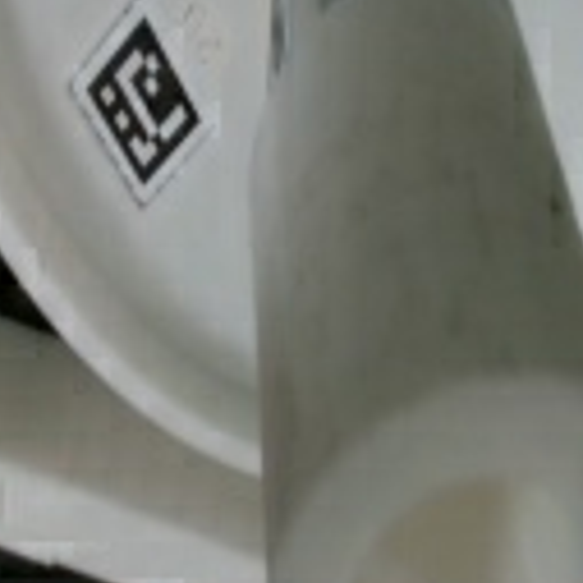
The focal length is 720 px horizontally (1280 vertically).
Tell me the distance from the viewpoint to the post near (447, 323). about 67 mm
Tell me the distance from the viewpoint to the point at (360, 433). about 67 mm
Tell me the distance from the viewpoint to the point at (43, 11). about 162 mm
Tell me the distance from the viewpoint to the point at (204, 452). about 199 mm
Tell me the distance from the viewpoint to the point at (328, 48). about 87 mm
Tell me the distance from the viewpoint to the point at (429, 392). about 65 mm
